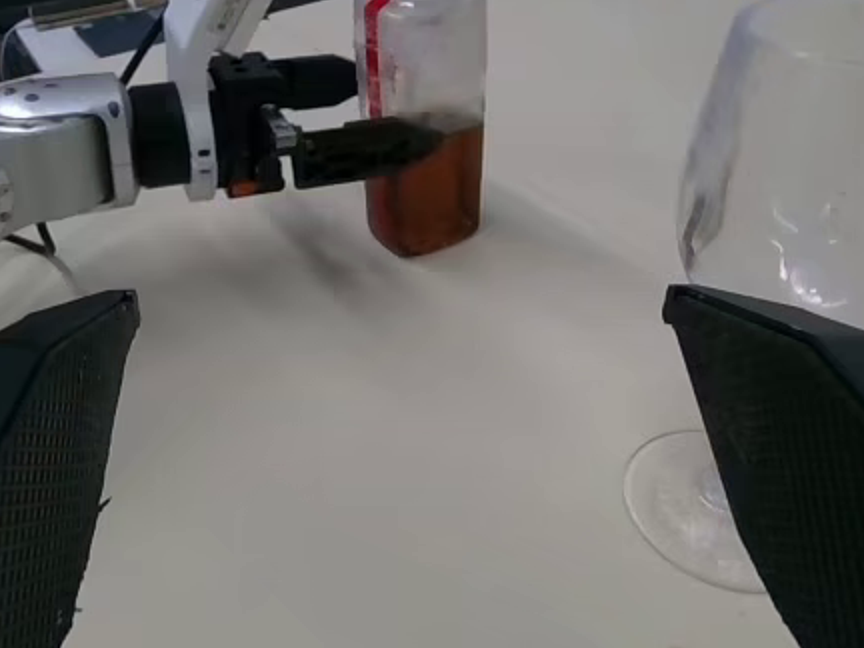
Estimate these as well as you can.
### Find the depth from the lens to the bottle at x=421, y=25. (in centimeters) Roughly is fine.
~33cm.

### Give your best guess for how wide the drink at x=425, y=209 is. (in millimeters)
~62mm.

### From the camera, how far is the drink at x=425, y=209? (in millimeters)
~378mm.

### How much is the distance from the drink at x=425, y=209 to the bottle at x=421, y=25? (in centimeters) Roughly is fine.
~9cm.

